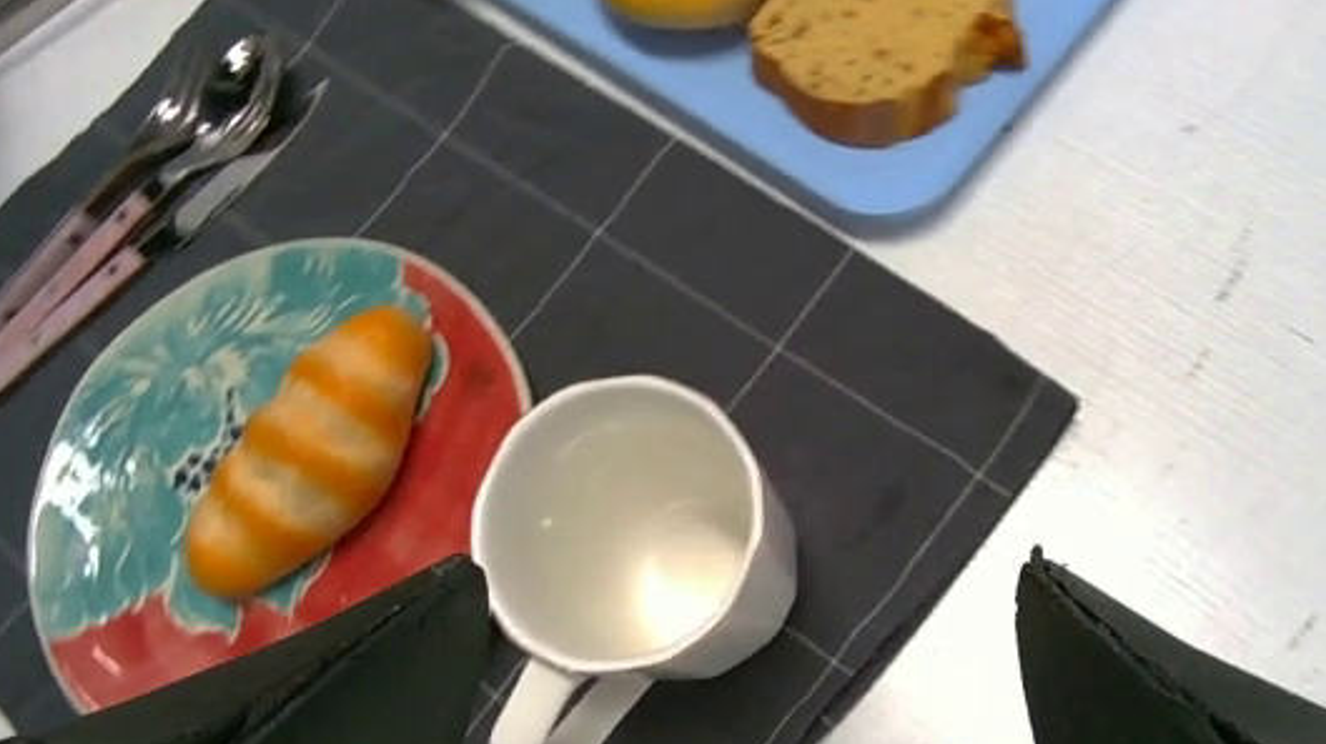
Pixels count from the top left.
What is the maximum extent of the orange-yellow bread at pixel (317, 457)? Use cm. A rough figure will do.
Around 13 centimetres.

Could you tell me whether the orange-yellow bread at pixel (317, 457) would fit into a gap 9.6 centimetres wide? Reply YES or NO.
YES.

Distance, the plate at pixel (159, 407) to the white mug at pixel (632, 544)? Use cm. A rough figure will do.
Around 23 centimetres.

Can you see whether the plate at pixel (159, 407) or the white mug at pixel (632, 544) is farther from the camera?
The plate.

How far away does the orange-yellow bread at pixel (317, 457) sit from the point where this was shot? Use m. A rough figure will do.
Around 0.36 metres.

